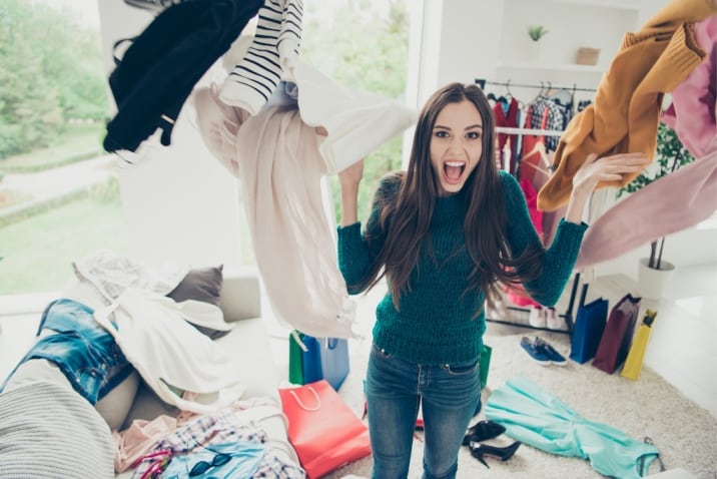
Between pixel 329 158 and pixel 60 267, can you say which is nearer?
pixel 329 158

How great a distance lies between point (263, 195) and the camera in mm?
842

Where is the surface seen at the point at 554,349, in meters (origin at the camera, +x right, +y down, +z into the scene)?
(1.14, 0.64, 2.61)

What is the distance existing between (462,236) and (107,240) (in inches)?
125

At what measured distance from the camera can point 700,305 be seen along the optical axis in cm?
315

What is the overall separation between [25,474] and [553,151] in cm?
262

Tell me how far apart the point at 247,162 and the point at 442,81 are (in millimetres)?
2268

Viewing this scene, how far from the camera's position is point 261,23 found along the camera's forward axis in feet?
2.41

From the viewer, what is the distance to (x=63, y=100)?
2844 millimetres

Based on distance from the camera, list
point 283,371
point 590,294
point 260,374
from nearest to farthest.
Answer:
point 260,374
point 283,371
point 590,294

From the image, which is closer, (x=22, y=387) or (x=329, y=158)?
(x=329, y=158)

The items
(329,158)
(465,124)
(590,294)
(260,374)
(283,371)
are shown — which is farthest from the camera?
(590,294)

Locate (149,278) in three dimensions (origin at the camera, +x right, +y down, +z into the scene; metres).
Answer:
(-0.97, 0.18, 2.09)

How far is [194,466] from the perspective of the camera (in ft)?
4.43

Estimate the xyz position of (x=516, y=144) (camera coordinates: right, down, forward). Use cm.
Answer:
(90, -54, 254)

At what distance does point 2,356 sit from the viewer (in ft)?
8.46

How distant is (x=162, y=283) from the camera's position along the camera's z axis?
6.82 feet

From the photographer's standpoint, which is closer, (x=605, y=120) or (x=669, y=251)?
(x=605, y=120)

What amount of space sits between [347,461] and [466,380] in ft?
2.96

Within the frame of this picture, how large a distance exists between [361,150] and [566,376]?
2.11 m

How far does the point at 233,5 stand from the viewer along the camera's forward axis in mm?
673

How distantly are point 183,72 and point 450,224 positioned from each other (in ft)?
2.27

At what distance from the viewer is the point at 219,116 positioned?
2.71ft
